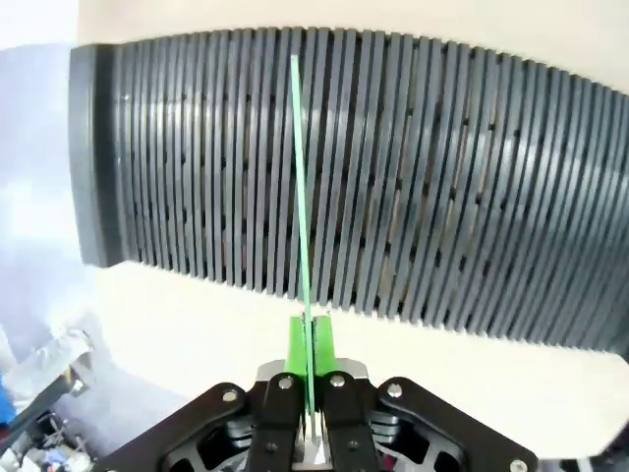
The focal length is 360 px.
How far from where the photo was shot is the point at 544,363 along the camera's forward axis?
0.746ft

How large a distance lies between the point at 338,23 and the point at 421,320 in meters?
0.204

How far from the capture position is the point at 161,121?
0.223 m

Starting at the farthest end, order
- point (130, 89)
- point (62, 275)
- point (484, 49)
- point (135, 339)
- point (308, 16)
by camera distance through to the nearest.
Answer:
1. point (62, 275)
2. point (135, 339)
3. point (130, 89)
4. point (308, 16)
5. point (484, 49)

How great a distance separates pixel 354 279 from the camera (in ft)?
0.769

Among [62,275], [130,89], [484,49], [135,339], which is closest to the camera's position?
[484,49]

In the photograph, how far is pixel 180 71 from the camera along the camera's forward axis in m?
0.207

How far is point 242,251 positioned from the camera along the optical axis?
0.249 m

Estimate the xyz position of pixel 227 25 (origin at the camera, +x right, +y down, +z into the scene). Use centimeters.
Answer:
(-6.0, -15.0, 21.0)

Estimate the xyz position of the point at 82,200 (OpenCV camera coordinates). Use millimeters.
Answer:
(-183, -33, 238)

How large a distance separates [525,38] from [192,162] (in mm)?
236

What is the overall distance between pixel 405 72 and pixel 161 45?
0.163m

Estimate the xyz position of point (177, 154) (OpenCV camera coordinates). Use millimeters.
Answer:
(-95, -60, 230)

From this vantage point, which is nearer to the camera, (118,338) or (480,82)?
(480,82)

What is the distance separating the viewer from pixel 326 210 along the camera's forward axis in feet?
0.730

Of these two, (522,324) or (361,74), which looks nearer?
(361,74)

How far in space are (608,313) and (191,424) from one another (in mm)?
271

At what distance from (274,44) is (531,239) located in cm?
19.7

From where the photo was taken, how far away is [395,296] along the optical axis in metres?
0.231

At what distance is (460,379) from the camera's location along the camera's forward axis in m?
0.251

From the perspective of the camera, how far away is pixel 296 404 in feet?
0.312

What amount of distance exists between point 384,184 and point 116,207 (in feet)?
0.676

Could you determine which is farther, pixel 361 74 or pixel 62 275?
pixel 62 275
